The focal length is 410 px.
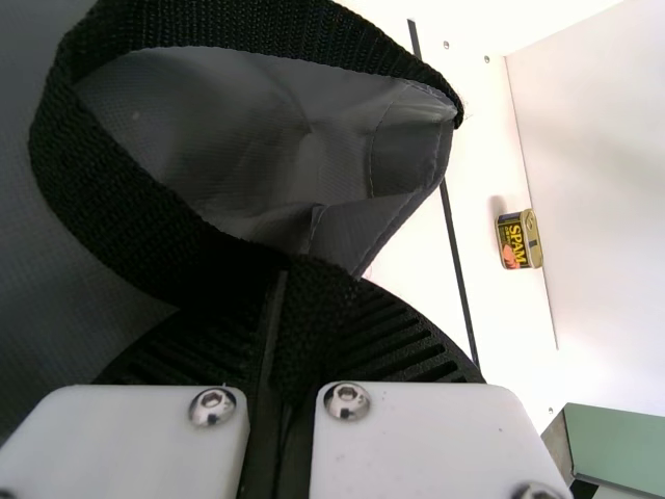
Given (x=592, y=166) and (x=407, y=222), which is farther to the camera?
(x=592, y=166)

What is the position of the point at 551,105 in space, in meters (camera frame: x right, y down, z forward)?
(0.410, -0.258, 0.754)

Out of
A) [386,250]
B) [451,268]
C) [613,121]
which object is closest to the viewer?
[386,250]

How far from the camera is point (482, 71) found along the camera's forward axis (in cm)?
72.6

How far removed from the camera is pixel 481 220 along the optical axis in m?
0.655

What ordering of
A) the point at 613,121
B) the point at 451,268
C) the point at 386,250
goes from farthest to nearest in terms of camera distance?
the point at 613,121 > the point at 451,268 > the point at 386,250

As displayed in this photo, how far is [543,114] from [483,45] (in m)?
0.176

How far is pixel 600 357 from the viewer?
2.455ft

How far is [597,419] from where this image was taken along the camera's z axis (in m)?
2.289

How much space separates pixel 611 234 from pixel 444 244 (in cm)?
35.9

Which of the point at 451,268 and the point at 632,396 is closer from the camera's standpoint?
the point at 451,268

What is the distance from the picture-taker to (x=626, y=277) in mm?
701

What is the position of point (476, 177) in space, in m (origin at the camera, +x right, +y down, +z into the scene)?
(0.235, -0.108, 0.662)

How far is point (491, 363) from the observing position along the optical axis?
628 millimetres

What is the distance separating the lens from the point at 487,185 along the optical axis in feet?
2.240

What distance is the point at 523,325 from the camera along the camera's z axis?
0.709 m

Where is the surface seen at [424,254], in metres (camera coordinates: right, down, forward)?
(0.123, 0.015, 0.544)

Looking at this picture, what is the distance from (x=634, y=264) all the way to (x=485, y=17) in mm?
485

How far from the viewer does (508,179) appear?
739 millimetres

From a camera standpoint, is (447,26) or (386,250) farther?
(447,26)

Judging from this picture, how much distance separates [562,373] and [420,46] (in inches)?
26.40

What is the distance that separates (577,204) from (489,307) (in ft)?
0.934

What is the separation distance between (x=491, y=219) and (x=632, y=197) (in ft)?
0.798
